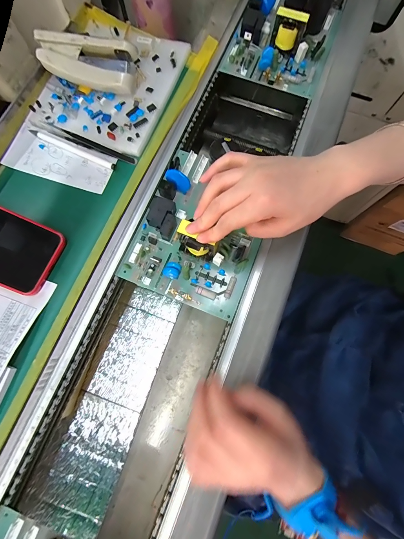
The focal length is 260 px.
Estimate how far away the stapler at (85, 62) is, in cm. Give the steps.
Edge pixels: (35, 55), (135, 69)
True size: about 12.6 cm
Apparent size = sqrt((135 - 35)^2 + (69 - 55)^2) = 101 px
Distance = focal length * true size / apparent size = 260 * 12.6 / 101 = 32.4 cm
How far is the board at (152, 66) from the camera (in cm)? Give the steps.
Edge pixels: (36, 49), (166, 104)
True size: about 18.7 cm
Apparent size = sqrt((166 - 36)^2 + (104 - 49)^2) = 141 px
Distance = focal length * true size / apparent size = 260 * 18.7 / 141 = 34.5 cm
